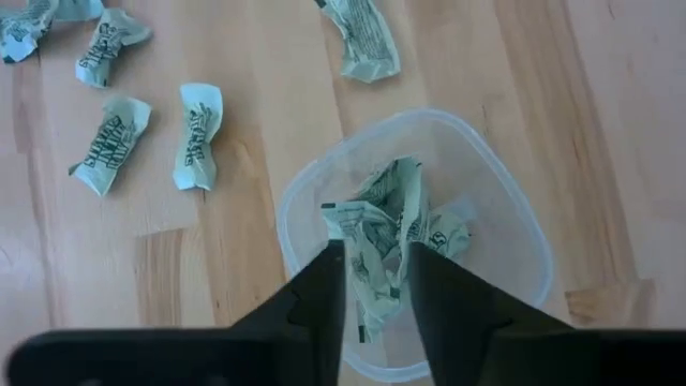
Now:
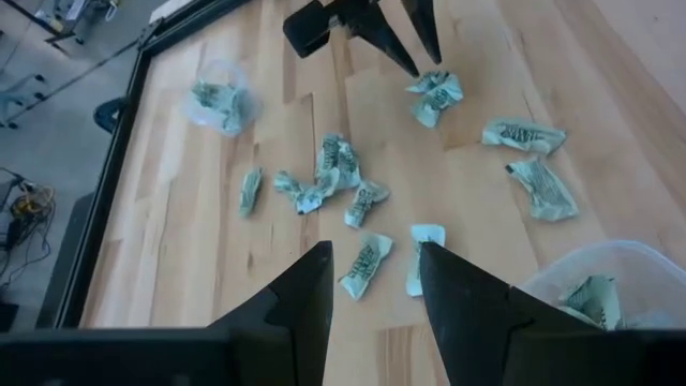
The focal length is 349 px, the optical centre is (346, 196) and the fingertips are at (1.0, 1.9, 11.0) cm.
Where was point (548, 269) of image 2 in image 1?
[343, 147]
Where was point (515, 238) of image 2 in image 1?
[319, 106]
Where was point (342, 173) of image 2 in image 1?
out of view
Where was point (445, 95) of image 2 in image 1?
out of view
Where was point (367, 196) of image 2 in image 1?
[109, 35]
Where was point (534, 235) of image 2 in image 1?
[344, 102]
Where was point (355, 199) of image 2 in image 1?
[93, 40]
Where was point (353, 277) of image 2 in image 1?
[92, 165]
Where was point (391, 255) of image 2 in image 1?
[153, 131]
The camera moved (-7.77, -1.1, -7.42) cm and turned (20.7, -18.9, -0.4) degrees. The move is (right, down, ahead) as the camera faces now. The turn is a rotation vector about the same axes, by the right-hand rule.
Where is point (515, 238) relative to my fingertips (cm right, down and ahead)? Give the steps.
In image 1: (319, 106)
Lens distortion: small
Corrected for the turn = (319, 106) rotated by (-20.7, 18.9, 0.4) degrees = (437, 235)
Disparity in x = 437 - 515 = -78 px
Pixels from centre = 437 - 346 = 91 px
Depth = (focal length * move right - pixels from centre * move ahead) / disparity = (349 * (-7.77) - 91 * (-7.42)) / (-78) = (-2711.73 - (-675.22)) / (-78) = -2036.51 / (-78) = 26.1 cm
Right of the camera = (x - centre x) * depth / focal length = (515 - 346) * 26.1 / 349 = 12.6 cm
Down from the camera = (y - centre y) * depth / focal length = (238 - 196) * 26.1 / 349 = 3.1 cm
Offset = (right, down, depth) - fingertips = (12.6, 3.1, 26.1) - (1.0, 1.9, 11.0) = (11.6, 1.2, 15.1) cm
Would closing now pinch that exact spot? no
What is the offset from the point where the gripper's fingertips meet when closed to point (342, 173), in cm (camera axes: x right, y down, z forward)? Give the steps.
In image 1: out of view, so can't triangulate
Depth ≈ 34.1 cm
Right of the camera = (x - centre x) * depth / focal length = (342 - 346) * 34.1 / 349 = -0.4 cm
Down from the camera = (y - centre y) * depth / focal length = (173 - 196) * 34.1 / 349 = -2.2 cm
Offset = (right, down, depth) - fingertips = (-0.4, -2.2, 34.1) - (1.0, 1.9, 11.0) = (-1.4, -4.1, 23.1) cm
Would closing now pinch that exact spot? no
